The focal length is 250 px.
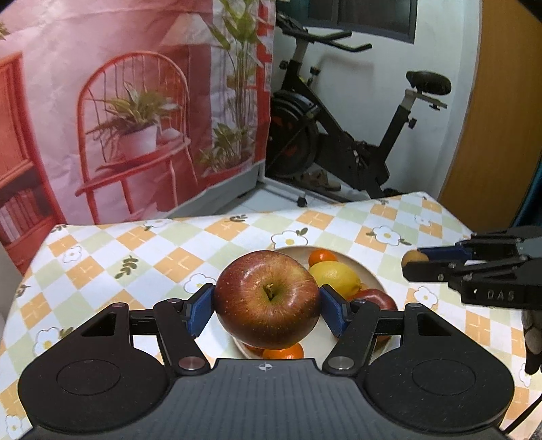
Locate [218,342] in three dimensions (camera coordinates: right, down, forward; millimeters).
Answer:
(-53, 128, 260)

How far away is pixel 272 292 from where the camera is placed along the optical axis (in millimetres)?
134

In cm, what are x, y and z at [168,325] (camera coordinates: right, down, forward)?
(-3.5, 3.5, 8.1)

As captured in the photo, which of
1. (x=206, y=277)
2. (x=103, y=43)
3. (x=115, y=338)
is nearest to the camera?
(x=115, y=338)

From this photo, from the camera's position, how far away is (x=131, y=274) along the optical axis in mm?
328

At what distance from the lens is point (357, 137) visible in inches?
53.52

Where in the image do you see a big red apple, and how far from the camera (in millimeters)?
[268, 300], 131 millimeters

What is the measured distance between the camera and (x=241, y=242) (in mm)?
396

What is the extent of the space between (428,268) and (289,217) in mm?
301

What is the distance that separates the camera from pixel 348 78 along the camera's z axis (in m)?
1.209

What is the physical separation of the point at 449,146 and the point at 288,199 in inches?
38.69

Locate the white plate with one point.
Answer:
(365, 277)

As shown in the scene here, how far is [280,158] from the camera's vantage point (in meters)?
1.402

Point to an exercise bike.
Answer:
(338, 135)

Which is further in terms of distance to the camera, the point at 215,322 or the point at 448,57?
the point at 448,57

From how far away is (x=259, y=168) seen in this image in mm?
1378

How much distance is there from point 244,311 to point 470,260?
20.7 centimetres

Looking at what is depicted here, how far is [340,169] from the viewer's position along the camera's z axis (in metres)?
1.275

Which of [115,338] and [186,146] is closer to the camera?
[115,338]

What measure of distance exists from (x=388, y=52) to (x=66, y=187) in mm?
1528
